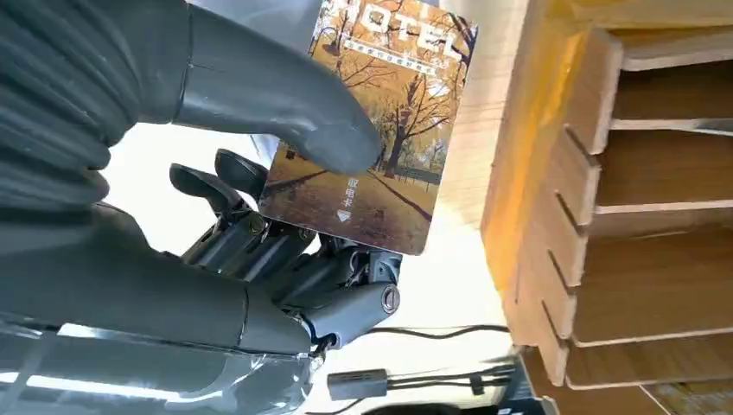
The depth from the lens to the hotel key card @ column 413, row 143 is 12.5 centimeters.
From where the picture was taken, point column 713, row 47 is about 11.4 centimeters away.
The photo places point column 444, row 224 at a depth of 27.0 centimeters.
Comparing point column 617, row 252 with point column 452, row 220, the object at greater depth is point column 452, row 220.
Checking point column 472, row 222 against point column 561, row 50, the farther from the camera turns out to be point column 472, row 222.
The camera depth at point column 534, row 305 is 18.1 centimeters.
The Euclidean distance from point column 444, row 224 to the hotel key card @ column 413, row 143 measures 15.4 centimeters.
